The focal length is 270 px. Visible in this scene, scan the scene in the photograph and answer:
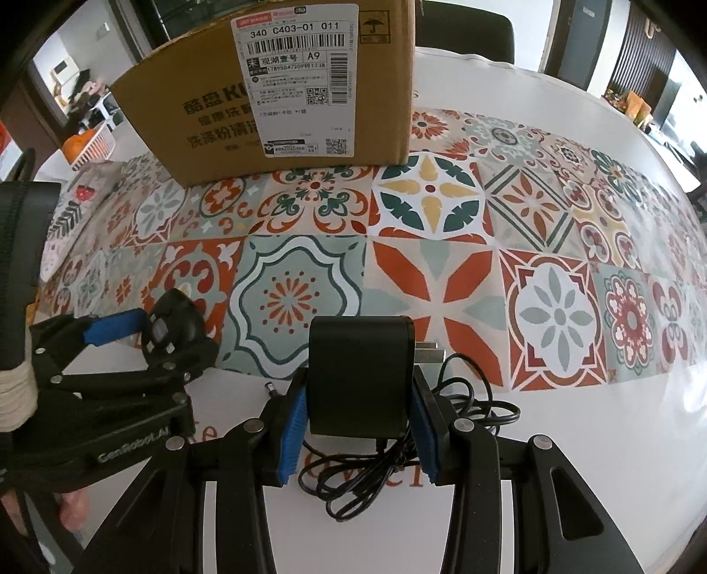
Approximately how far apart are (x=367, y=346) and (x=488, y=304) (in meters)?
0.099

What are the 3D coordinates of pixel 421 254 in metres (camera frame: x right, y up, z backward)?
(0.042, 0.033, -0.175)

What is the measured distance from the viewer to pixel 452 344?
152mm

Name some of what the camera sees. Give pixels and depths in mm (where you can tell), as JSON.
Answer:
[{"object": "reel", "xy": [175, 325], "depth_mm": 144}, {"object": "barrel plug", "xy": [270, 390], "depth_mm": 150}, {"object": "white basket", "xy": [93, 146]}, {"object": "black power adapter", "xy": [358, 375], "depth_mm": 100}]

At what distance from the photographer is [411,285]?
0.167 m

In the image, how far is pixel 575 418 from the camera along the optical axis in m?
0.124

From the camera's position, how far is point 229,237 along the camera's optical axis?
19.6 centimetres

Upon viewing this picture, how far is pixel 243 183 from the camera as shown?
219 millimetres

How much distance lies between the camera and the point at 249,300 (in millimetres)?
174

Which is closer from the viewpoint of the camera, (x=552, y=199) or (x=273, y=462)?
(x=273, y=462)

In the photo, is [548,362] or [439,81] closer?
[548,362]

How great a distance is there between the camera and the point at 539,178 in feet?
0.639

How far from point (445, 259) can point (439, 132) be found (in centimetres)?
15.3

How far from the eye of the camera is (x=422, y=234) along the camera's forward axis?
18.0 centimetres

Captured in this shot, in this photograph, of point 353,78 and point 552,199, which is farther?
point 552,199

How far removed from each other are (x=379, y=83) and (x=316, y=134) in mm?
64

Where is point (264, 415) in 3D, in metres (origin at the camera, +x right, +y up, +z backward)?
(-0.031, -0.037, -0.081)

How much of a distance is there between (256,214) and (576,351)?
0.861ft
